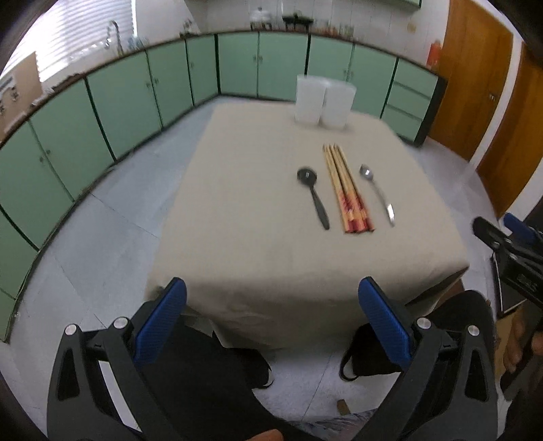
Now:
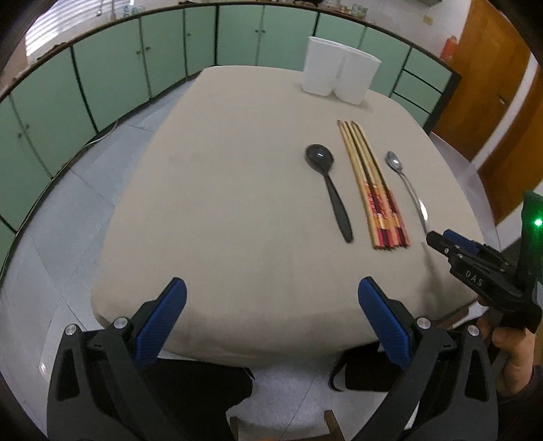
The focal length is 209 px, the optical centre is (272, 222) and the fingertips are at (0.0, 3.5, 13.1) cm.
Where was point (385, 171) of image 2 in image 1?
[358, 180]
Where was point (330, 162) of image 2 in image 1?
[314, 179]
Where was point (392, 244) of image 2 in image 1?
[359, 229]
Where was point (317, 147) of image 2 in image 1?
[305, 169]
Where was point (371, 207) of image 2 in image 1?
[344, 206]
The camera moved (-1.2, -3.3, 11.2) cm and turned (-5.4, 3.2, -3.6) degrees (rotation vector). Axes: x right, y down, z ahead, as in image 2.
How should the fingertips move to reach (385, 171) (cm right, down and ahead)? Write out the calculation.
In image 1: (358, 180)
Lens distortion: too large to triangulate
Depth ≈ 26.5 cm
Right of the camera ≈ 16.4 cm
Down from the camera ≈ -7.5 cm
From the fingertips = (right, down, depth) - fingertips = (16.4, -7.5, 26.5) - (0.0, 3.5, 13.1) = (16.4, -11.0, 13.4) cm
Between the fingers? no
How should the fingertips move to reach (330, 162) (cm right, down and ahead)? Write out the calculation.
In image 1: (314, 179)
Lens distortion: too large to triangulate
Depth ≈ 24.0 cm
Right of the camera ≈ 7.0 cm
Down from the camera ≈ -7.3 cm
From the fingertips = (right, down, depth) - fingertips = (7.0, -7.3, 24.0) - (0.0, 3.5, 13.1) = (7.0, -10.8, 10.9) cm
Between the fingers? no
